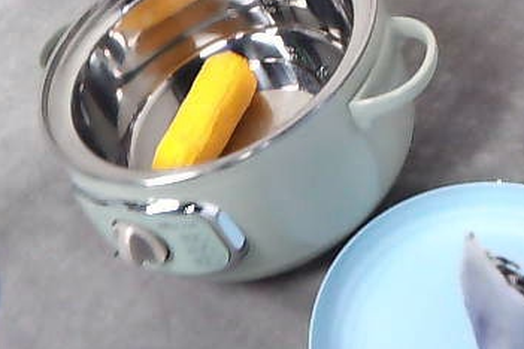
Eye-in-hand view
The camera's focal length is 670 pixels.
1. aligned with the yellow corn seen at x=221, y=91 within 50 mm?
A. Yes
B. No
B
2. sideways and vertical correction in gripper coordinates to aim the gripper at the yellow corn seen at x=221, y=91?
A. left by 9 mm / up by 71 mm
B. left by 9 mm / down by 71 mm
B
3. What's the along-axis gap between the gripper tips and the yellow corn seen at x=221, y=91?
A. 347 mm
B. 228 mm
A
